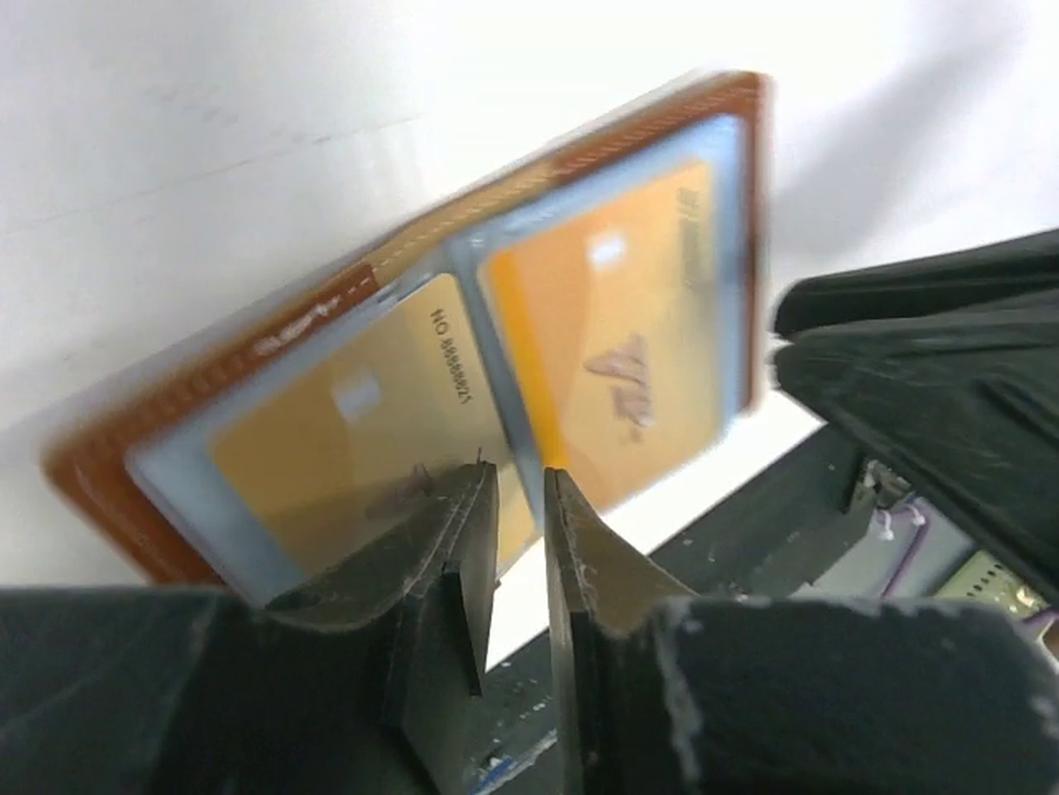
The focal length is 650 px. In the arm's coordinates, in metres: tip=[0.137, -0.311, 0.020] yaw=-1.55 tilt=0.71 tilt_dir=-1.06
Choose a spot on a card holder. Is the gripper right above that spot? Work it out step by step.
Card holder: at (86, 467)
Spot straight below the gripper: (497, 457)
Offset right in the image ≈ -0.076 m
Offset up in the image ≈ 0.030 m
Image right, in the arm's axes = (cos(yaw), sin(yaw)) = (cos(-1.55), sin(-1.55)) = (0.021, -1.000)
Image up, in the arm's axes = (-sin(yaw), cos(yaw)) = (1.000, 0.021)
Move = offset right × image right + offset up × image up = -0.076 × (0.021, -1.000) + 0.030 × (1.000, 0.021) = (0.028, 0.077) m
Target = tip + move = (0.137, -0.311) + (0.028, 0.077) = (0.165, -0.234) m
Distance to move = √(0.028² + 0.077²) = 0.082 m
Lined up (within 0.02 m)? 0.082 ≥ 0.02, so no
